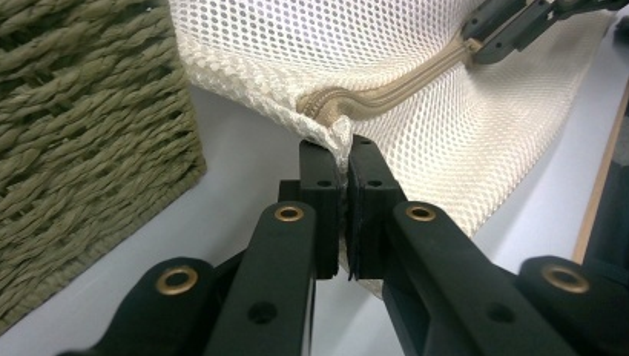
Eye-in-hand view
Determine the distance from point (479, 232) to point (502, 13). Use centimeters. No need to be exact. 13
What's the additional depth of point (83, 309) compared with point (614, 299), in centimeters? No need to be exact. 7
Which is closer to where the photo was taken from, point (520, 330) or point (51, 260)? point (520, 330)
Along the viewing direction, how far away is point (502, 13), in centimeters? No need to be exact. 19
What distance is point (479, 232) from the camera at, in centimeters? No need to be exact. 17
